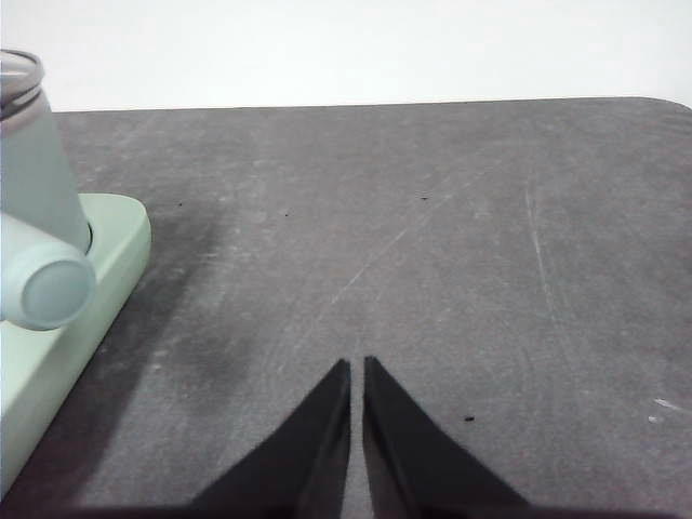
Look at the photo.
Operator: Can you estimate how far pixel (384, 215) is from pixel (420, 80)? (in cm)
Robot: approx. 32.6 cm
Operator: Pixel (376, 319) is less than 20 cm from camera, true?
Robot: no
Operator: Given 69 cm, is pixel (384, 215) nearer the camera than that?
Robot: yes
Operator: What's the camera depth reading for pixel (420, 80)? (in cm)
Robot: approx. 66.9 cm
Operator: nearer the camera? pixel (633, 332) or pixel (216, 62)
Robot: pixel (633, 332)
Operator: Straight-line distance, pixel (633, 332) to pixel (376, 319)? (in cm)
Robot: approx. 15.6 cm
